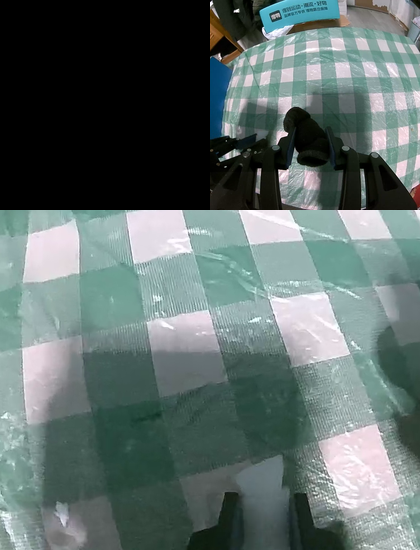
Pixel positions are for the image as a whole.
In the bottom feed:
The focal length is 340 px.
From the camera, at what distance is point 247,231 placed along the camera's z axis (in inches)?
6.58

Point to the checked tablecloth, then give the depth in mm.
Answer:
(208, 290), 156 mm

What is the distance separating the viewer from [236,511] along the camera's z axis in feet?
0.349

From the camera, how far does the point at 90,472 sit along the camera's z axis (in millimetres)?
127

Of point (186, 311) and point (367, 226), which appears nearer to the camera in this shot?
point (186, 311)

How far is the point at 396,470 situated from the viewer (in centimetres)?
13.1

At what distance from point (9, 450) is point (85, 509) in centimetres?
4.1

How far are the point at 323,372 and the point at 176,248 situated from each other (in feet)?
0.307

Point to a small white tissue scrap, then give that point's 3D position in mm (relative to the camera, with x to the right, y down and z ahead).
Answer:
[65, 529], at (-59, 57, 118)

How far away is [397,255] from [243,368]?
4.63 inches

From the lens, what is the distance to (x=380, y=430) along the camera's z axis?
0.137 m

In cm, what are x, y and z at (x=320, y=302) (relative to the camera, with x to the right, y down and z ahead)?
(5.2, -3.8, 15.7)

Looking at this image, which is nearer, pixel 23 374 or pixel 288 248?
pixel 23 374

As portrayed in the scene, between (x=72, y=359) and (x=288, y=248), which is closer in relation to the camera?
(x=72, y=359)

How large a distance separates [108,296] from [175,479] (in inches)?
3.45

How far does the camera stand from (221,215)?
0.169m

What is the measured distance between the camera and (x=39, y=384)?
135 mm

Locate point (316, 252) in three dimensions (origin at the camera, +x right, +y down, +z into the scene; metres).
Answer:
(0.053, -0.069, 0.165)

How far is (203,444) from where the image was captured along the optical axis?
0.441 ft
